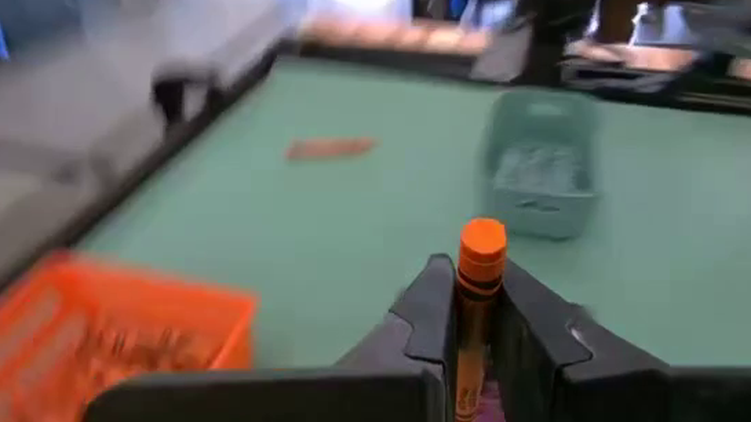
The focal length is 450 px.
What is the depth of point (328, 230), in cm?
41.3
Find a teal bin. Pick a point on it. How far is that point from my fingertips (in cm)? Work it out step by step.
Where the fingertips would meet: pixel (472, 280), depth ≈ 11.0 cm
Teal bin: pixel (539, 160), depth ≈ 46.4 cm
Ahead = object depth - fingertip depth = 46.4 - 11.0 = 35.4 cm
Right of the fingertips ≈ 10.3 cm
Down from the fingertips ≈ -6.2 cm
Distance = sqrt(ahead^2 + right^2 + down^2) = sqrt(35.4^2 + 10.3^2 + (-6.2)^2) = 37.4 cm
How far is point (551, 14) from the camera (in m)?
0.51
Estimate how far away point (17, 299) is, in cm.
27.9
